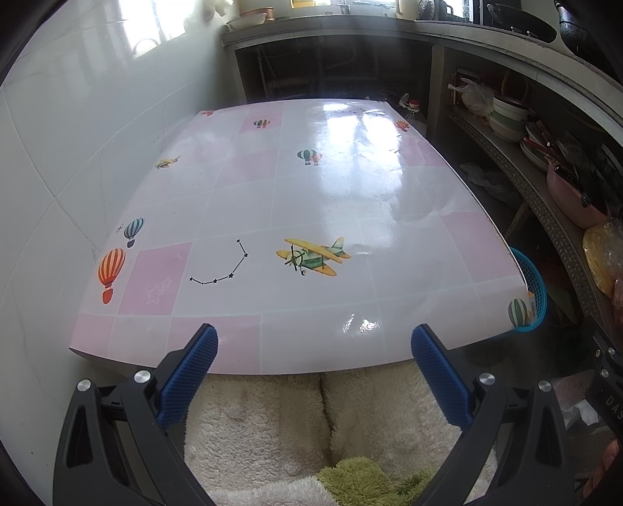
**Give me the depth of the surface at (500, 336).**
6.1 inches

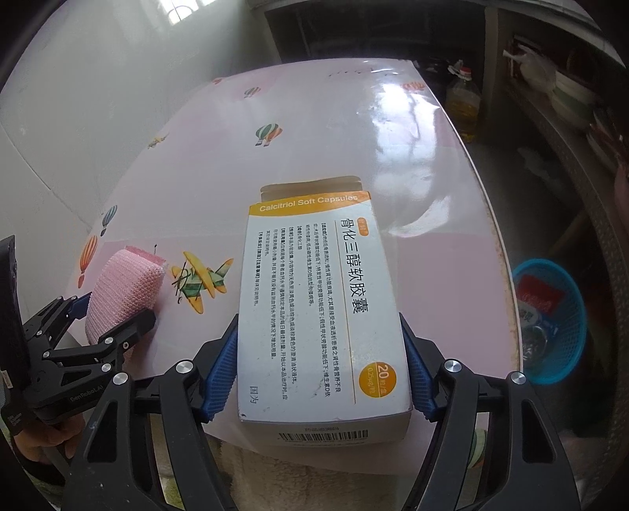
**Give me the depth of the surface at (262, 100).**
10.1 inches

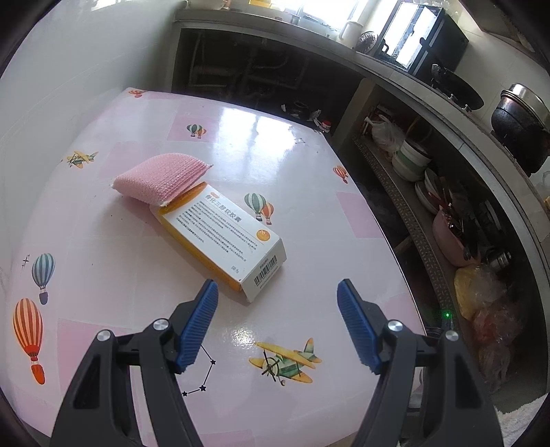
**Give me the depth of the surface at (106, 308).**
5.6 inches

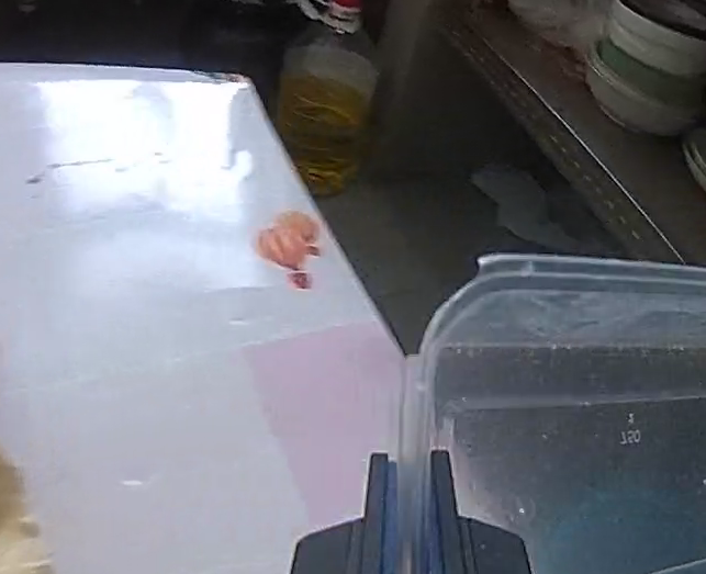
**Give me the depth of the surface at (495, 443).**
6.3 inches

